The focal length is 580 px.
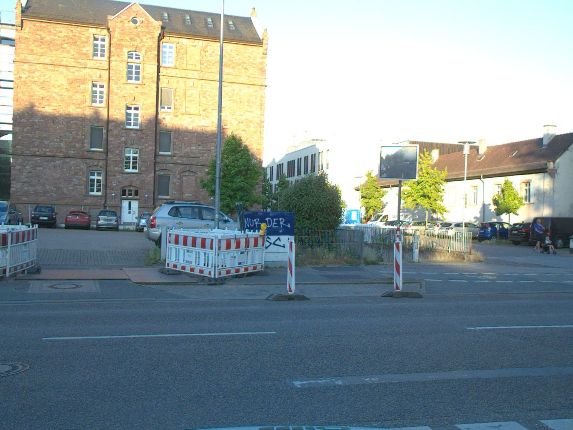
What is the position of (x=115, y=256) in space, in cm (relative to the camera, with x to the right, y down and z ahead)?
(-529, 124, 1780)

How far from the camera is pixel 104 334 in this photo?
720cm

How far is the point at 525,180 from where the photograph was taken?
4982 centimetres

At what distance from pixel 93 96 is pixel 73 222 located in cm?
1405

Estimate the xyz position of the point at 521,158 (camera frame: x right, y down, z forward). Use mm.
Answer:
(20716, -4776, 51470)

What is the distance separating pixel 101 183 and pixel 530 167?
37.1 m

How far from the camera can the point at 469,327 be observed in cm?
825

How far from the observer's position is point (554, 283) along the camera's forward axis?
50.4 feet

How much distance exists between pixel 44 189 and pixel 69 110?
22.8ft

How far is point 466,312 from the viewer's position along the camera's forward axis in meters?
9.99

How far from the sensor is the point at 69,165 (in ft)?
166

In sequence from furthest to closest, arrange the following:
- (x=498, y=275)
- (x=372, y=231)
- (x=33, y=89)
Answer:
(x=33, y=89) > (x=372, y=231) > (x=498, y=275)

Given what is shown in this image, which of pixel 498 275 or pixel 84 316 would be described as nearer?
pixel 84 316

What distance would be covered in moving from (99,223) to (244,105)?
1890cm

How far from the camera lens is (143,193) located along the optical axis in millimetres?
51956

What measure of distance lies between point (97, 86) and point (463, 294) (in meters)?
45.9

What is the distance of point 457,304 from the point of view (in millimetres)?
11107

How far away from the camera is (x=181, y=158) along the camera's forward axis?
176 ft

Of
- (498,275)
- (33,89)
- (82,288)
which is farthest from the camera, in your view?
(33,89)

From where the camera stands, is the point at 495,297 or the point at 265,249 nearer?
the point at 495,297

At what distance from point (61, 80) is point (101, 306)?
4575 centimetres

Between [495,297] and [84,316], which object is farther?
[495,297]

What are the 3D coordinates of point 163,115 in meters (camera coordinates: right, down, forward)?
(-11.36, -8.78, 53.03)
